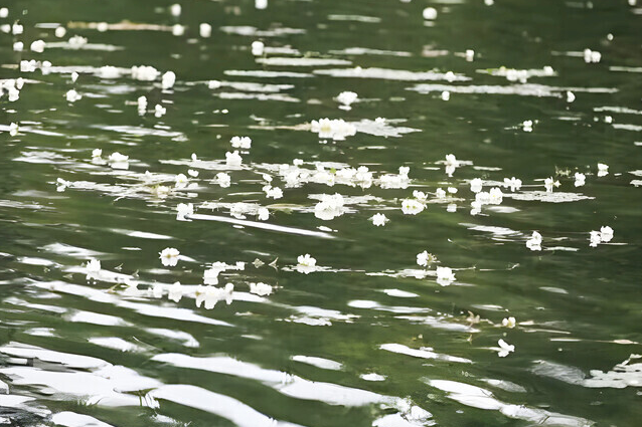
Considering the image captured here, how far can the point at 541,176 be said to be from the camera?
45.4 ft

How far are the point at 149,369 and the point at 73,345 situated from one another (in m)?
0.65

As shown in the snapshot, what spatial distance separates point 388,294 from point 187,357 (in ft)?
6.58

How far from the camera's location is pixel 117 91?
17.0 metres

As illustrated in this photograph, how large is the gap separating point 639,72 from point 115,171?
30.7 ft

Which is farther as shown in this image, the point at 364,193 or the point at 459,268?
the point at 364,193

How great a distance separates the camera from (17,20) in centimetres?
2120

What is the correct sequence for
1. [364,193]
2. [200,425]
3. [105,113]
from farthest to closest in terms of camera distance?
[105,113]
[364,193]
[200,425]

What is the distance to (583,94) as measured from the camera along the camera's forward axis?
17.9m

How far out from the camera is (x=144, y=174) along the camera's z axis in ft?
43.3

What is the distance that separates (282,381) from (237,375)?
29cm

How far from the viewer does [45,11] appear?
2202 cm

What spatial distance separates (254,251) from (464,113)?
634 cm

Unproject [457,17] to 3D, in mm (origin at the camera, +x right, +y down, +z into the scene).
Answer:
(2428, -3494, 23313)

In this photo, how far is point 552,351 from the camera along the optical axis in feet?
30.1

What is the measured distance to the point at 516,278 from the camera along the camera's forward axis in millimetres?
10660

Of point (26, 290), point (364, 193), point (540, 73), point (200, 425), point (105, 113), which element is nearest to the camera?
point (200, 425)

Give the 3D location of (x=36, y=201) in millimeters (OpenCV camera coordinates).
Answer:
(-2619, -111, 12082)

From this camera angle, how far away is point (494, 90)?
58.8 feet

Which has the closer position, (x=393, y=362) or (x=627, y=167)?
(x=393, y=362)

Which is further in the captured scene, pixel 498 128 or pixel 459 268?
pixel 498 128

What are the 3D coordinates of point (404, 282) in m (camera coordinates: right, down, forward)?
(0.66, 0.55, 10.46)

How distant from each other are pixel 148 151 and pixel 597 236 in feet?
16.4
